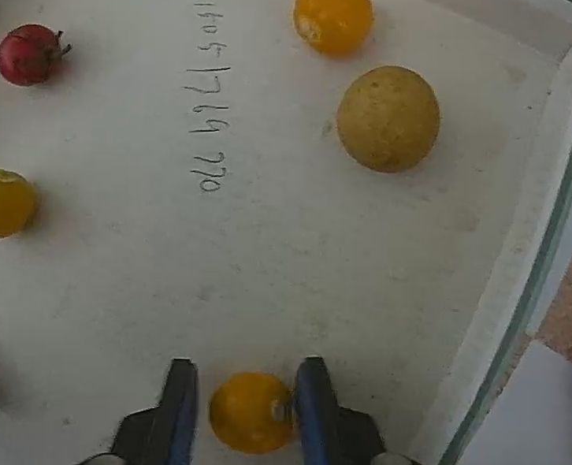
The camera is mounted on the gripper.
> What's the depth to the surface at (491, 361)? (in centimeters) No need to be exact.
10
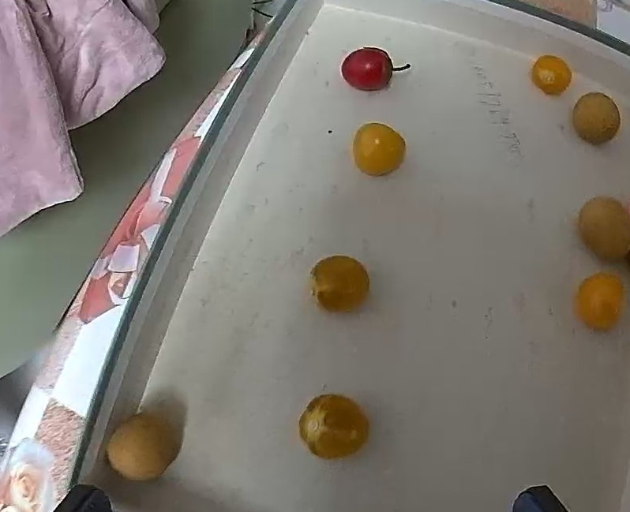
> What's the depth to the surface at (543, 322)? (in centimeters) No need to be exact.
18
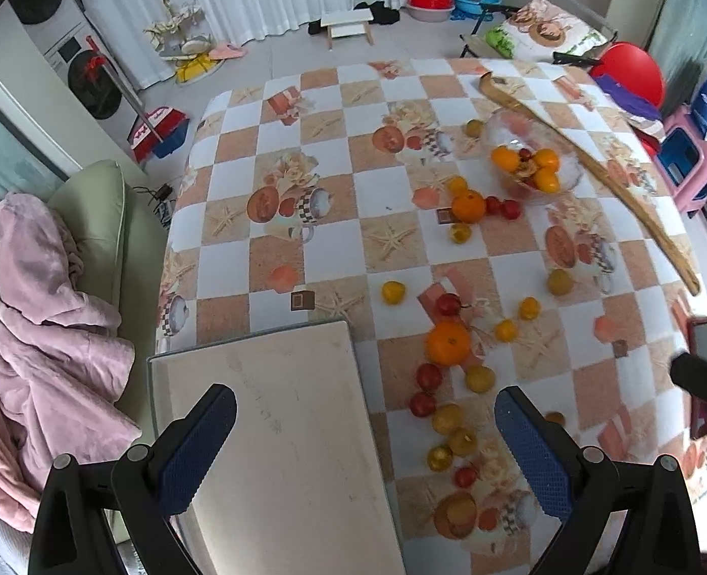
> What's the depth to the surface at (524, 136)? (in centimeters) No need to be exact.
32
